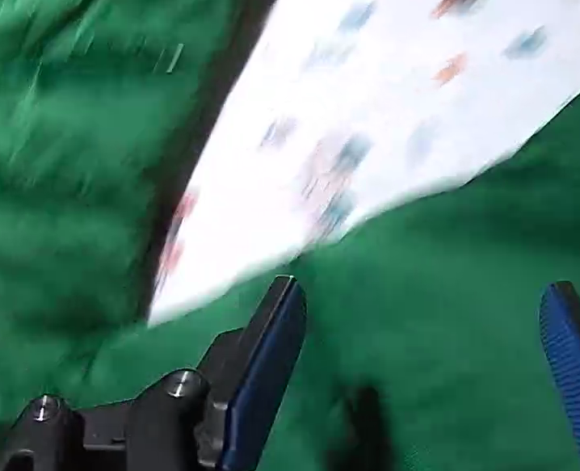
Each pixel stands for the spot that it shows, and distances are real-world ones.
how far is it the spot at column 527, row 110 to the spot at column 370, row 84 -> 0.082 meters
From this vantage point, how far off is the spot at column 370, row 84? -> 0.247 meters
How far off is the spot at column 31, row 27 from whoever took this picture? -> 0.317 meters
